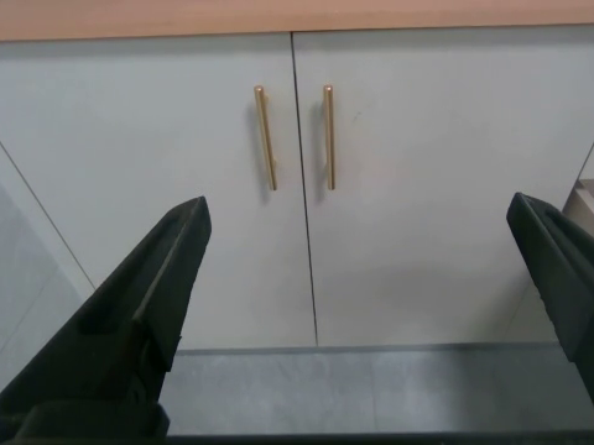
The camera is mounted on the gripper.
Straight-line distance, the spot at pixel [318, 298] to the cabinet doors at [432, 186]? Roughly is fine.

32 cm.

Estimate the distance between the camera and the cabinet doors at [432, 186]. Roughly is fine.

59 cm.

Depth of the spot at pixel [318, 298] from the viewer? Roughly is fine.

79 cm.

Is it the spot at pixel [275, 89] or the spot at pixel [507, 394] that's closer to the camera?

The spot at pixel [275, 89].

